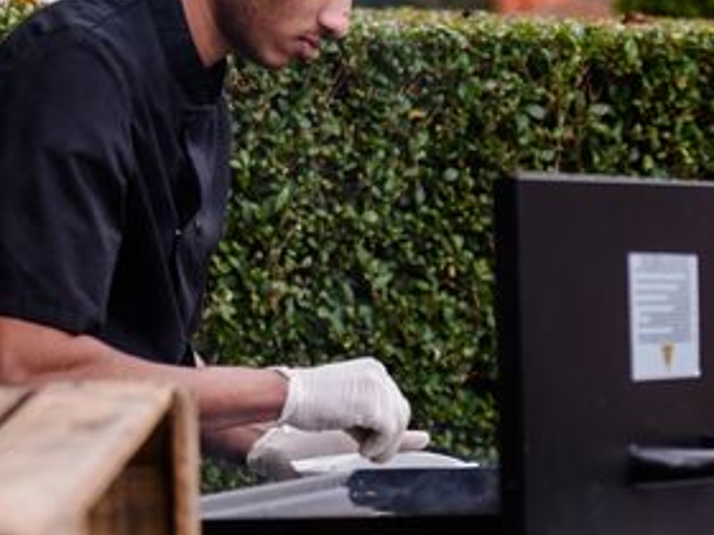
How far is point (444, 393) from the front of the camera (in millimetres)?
5999

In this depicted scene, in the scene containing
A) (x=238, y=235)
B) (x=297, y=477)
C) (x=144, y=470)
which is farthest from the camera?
(x=238, y=235)

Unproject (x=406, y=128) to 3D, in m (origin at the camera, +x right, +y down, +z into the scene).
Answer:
(0.14, -0.39, 5.82)

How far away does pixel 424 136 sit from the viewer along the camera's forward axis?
5835mm

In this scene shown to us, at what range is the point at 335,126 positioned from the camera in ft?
18.5

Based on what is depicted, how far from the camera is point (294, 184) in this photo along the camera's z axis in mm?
5619

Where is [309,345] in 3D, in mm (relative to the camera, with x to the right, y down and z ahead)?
(-132, 216, 5769)

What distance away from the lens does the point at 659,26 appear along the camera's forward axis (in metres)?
6.34

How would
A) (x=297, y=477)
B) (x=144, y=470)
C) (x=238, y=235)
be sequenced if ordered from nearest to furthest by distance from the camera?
(x=144, y=470), (x=297, y=477), (x=238, y=235)

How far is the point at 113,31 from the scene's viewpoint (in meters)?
2.36

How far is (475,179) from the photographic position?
5983 millimetres

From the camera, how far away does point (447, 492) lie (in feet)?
6.27

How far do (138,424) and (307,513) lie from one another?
0.40 meters

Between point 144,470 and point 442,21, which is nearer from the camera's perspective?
point 144,470

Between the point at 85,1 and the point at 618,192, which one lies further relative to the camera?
the point at 85,1

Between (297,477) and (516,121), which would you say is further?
(516,121)

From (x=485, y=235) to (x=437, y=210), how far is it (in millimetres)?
174

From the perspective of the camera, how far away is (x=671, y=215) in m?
1.93

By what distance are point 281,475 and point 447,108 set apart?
3.48 metres

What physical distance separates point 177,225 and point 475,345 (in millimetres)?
3615

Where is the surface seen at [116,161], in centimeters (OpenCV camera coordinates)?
(-26, -12, 225)

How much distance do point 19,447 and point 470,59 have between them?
455 cm

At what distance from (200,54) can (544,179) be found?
2.76 feet
